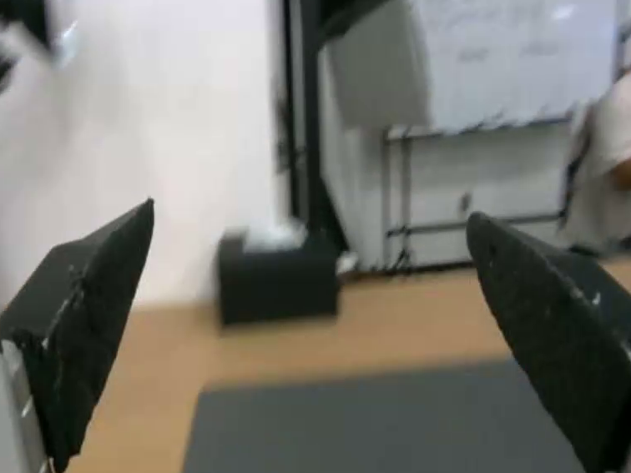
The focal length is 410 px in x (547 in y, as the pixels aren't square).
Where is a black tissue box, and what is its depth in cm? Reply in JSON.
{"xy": [285, 284], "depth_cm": 64.5}
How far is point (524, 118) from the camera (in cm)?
290.6
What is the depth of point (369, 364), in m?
0.55
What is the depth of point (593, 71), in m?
2.89
